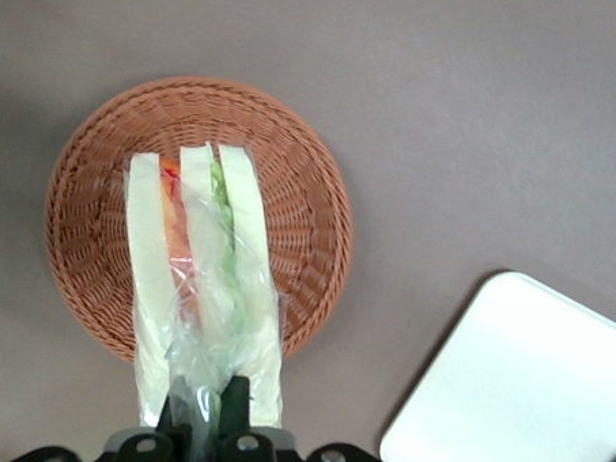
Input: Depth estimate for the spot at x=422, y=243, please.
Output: 55.1 cm
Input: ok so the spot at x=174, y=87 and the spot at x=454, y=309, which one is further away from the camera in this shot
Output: the spot at x=454, y=309
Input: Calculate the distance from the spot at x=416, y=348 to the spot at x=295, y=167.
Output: 23.7 cm
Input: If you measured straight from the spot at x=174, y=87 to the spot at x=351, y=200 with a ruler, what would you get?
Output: 20.5 cm
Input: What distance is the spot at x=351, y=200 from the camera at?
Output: 54.0 cm
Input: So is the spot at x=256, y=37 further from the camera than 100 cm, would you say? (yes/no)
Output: no
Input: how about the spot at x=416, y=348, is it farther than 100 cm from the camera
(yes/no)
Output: no
